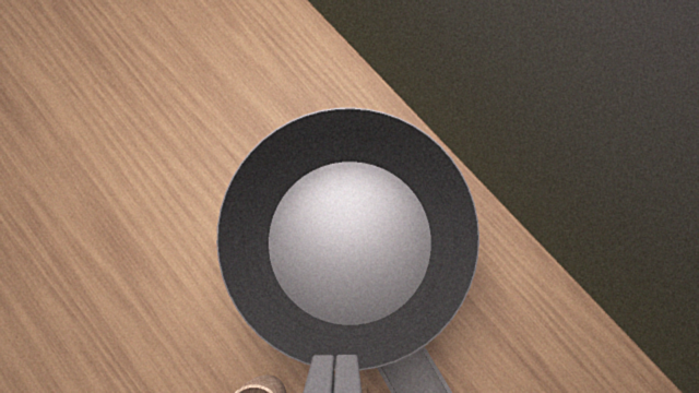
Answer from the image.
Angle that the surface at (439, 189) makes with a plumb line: 9 degrees
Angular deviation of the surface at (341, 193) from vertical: 90 degrees
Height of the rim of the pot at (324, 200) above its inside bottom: 0.127 m
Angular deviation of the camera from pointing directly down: 10 degrees
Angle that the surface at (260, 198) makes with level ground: 78 degrees
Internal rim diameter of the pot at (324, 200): 0.240 m
